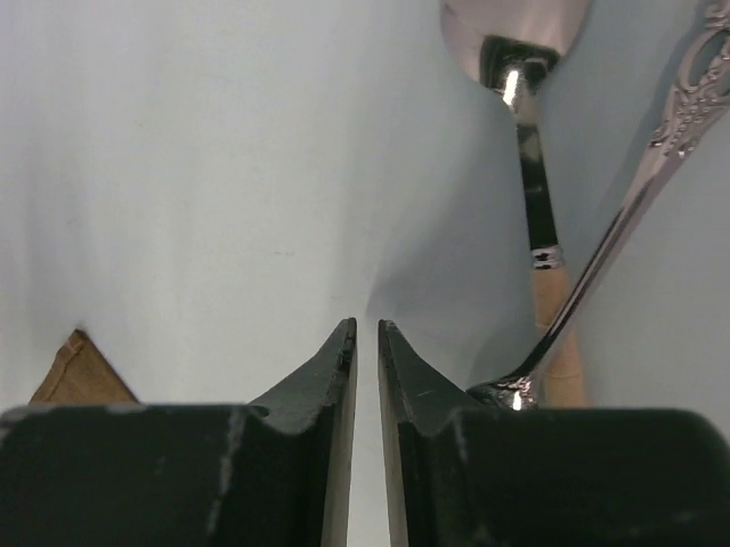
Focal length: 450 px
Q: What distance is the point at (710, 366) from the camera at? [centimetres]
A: 12.7 centimetres
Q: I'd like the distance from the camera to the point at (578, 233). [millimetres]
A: 136 millimetres
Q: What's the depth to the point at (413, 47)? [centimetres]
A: 15.0 centimetres
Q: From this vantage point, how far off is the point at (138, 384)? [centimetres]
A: 25.4 centimetres
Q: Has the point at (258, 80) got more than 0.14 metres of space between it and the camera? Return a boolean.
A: True
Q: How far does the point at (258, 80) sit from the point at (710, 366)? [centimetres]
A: 18.5 centimetres
